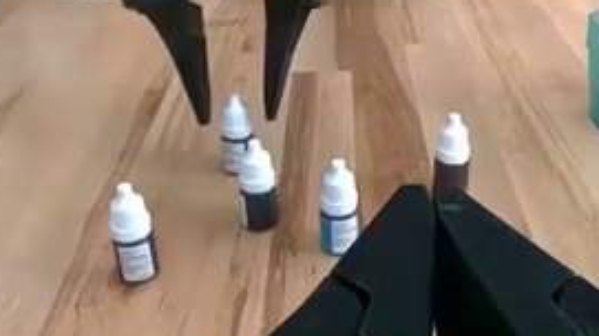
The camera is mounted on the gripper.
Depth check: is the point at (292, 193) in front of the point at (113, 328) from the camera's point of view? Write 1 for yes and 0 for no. 0
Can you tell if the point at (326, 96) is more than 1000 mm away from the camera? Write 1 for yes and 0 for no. 0
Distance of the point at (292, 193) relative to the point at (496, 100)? 171 mm
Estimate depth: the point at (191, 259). 360 mm
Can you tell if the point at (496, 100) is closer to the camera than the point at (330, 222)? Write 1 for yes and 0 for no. 0
